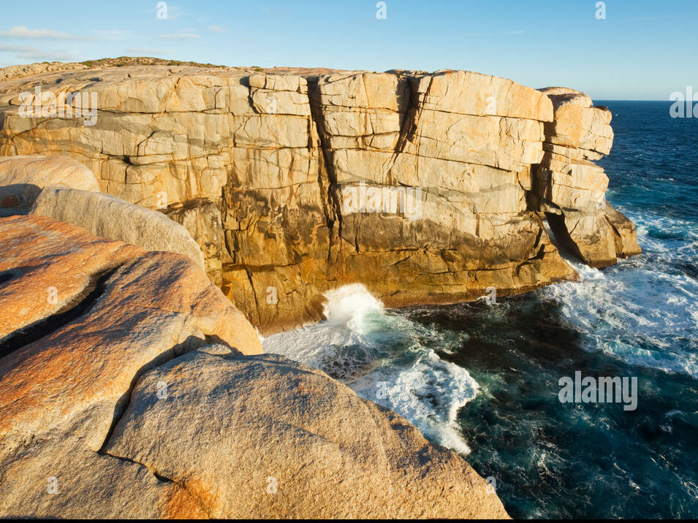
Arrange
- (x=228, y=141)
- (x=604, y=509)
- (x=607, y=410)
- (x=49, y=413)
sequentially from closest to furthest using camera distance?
1. (x=49, y=413)
2. (x=604, y=509)
3. (x=607, y=410)
4. (x=228, y=141)

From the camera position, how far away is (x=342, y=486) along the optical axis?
669cm

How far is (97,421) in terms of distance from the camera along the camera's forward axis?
7345 millimetres

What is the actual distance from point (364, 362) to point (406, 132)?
14.1 meters

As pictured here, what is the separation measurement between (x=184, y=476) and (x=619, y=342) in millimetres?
22192

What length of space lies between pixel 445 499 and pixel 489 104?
77.3 ft

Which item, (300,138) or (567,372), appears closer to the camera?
(567,372)

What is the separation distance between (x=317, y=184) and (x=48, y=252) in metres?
17.7

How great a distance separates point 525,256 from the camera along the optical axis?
28.0 meters

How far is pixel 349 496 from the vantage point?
660 centimetres

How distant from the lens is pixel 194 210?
25.8 metres

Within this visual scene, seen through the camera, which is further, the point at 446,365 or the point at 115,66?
the point at 115,66

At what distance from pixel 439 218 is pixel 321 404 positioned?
20.9m

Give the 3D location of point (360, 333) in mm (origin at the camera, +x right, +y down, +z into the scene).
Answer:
(730, 3946, 23929)

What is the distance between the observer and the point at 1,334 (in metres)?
8.57

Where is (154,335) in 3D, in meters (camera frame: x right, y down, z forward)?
(-3.80, 1.44, 8.84)

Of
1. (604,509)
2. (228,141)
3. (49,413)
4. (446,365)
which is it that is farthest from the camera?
(228,141)

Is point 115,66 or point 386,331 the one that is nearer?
point 386,331

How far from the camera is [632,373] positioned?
63.1 feet

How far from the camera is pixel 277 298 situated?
26.1m

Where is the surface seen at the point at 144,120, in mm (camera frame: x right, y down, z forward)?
(-11717, -8185, 25060)

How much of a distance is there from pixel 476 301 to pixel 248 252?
48.1ft

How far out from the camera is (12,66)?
1433 inches
